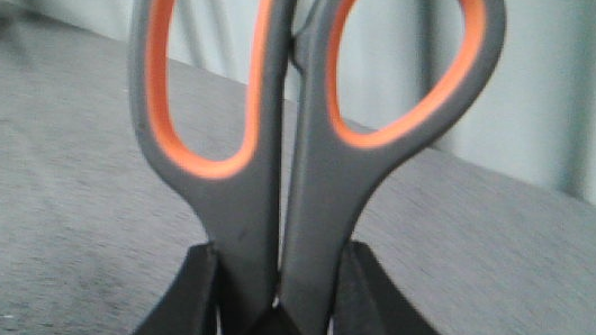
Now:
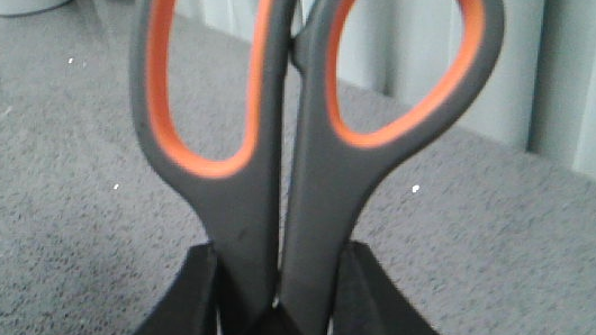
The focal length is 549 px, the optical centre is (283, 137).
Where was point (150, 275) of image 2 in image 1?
[134, 283]
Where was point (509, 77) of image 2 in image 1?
[406, 85]
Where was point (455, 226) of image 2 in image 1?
[376, 210]
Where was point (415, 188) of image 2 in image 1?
hidden
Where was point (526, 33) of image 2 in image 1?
[416, 50]
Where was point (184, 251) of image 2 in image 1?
[159, 257]
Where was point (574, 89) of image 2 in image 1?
hidden
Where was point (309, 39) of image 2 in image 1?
moved
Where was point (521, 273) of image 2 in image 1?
[426, 241]
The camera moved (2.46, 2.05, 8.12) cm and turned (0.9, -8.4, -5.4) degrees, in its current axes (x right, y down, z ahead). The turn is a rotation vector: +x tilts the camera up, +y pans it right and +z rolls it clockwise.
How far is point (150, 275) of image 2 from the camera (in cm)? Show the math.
In image 1: (134, 283)
Lens distortion: small
Corrected for the turn = (134, 283) rotated by (-0.9, 8.4, 5.4) degrees = (204, 277)
Parallax in x = 204 - 150 = 54 px
Pixels from centre = 204 - 283 = -79 px
Depth = (focal length * move right - pixels from centre * move ahead) / parallax = (549 * 2.46 - (-79) * 8.12) / 54 = (1350.54 - (-641.48)) / 54 = 1992.02 / 54 = 36.9 cm
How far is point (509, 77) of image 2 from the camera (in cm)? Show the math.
In image 1: (406, 85)
Lens distortion: small
Corrected for the turn = (406, 85) rotated by (-0.9, 8.4, 5.4) degrees = (498, 108)
Parallax in y = 108 - 77 = 31 px
Pixels from centre = 108 - 137 = -29 px
Depth = (focal length * move down - pixels from centre * move ahead) / parallax = (549 * 2.05 - (-29) * 8.12) / 31 = (1125.45 - (-235.48)) / 31 = 1360.93 / 31 = 43.9 cm
